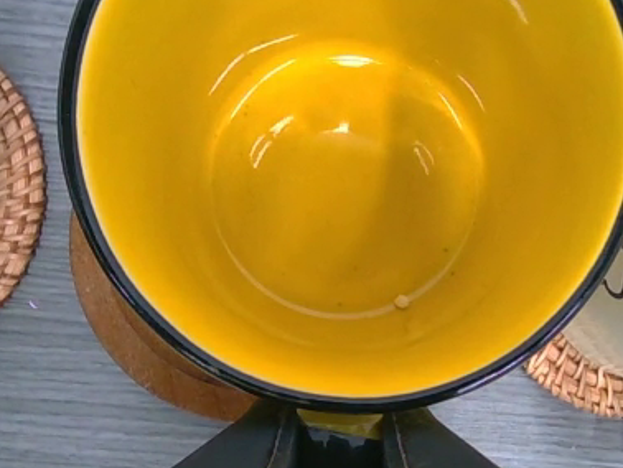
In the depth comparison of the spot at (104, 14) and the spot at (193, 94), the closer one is the spot at (104, 14).
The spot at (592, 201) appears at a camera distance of 10 centimeters.
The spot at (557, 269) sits 10 centimeters from the camera.
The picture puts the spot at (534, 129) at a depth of 13 centimeters.
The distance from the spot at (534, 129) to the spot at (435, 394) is 6 centimeters.
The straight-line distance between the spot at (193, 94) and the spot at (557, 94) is 7 centimeters.
